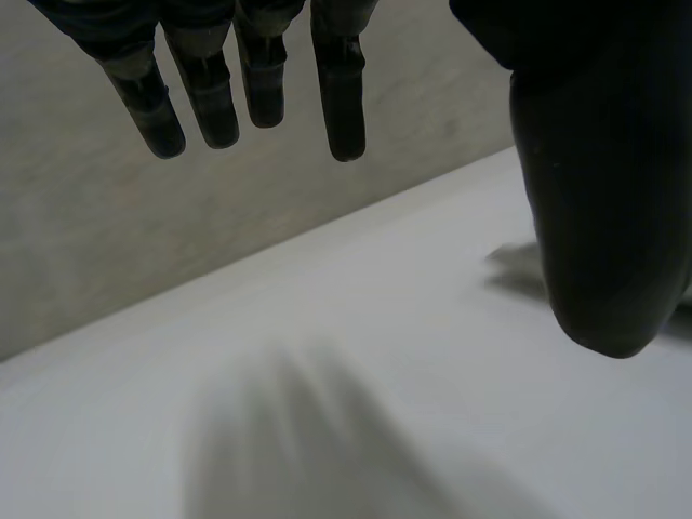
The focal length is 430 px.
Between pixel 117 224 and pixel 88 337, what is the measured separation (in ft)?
0.512

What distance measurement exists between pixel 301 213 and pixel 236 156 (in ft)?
0.415

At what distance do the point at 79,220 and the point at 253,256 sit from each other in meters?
0.232

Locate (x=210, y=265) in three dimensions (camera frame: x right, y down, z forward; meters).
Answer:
(-0.199, 0.003, 0.617)

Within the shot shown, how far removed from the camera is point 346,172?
0.676m

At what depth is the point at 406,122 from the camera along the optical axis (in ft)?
2.307

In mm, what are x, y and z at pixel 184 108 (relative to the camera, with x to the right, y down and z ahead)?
(-221, -210, 574)

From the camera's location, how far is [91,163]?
54.8cm

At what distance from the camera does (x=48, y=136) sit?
1.733 feet

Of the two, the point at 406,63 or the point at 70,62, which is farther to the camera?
the point at 406,63

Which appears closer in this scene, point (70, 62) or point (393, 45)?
point (70, 62)

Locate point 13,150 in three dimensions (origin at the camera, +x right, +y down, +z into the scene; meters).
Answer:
(-0.410, -0.138, 0.518)

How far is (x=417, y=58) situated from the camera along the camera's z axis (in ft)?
2.285

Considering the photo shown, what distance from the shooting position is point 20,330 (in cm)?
54.3

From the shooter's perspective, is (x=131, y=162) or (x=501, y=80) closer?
(x=131, y=162)

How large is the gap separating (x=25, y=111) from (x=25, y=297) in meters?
0.233

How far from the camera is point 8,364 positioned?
0.544 m

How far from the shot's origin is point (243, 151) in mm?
615

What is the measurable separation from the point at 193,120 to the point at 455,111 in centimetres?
43.4

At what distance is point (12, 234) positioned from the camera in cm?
52.8

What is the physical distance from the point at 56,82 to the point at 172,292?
0.990ft
